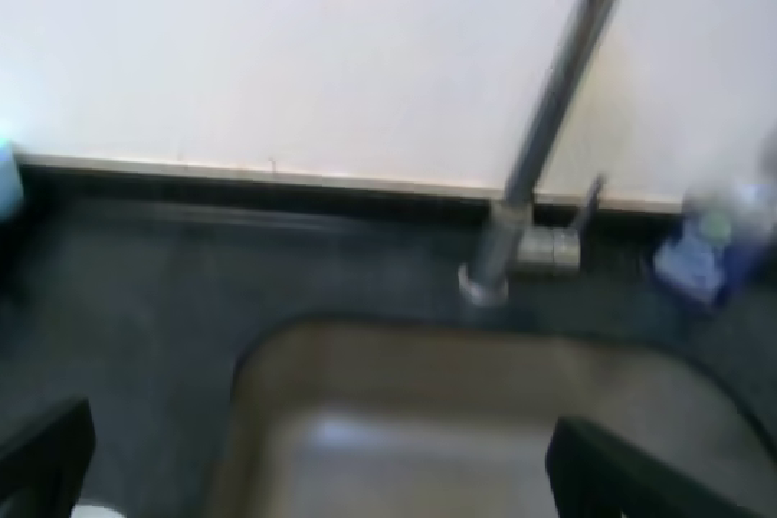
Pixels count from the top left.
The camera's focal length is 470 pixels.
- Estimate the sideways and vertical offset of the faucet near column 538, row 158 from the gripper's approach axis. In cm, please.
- 17.5 centimetres to the right / 3.2 centimetres down
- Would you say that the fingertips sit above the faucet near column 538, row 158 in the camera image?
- no
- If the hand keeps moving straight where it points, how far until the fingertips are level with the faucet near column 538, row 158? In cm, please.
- 31.8 centimetres
